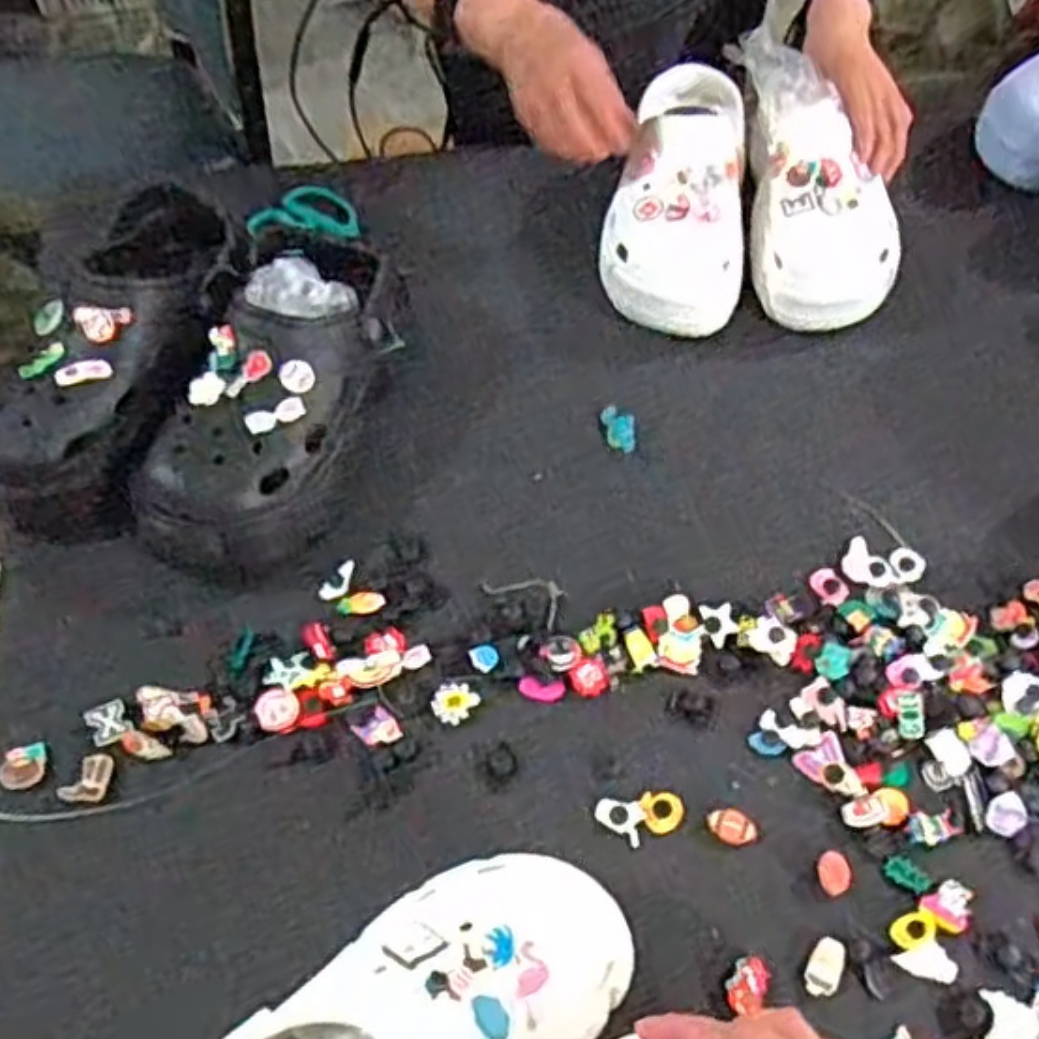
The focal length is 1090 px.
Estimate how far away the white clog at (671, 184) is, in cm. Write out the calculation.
Opposite edges: (685, 63), (668, 336)
True size: about 22.1 cm
Size in pixels = sqrt((685 - 668)^2 + (336 - 63)^2) = 274 px
Distance = focal length * true size / size in pixels = 1090 * 22.1 / 274 = 87.9 cm
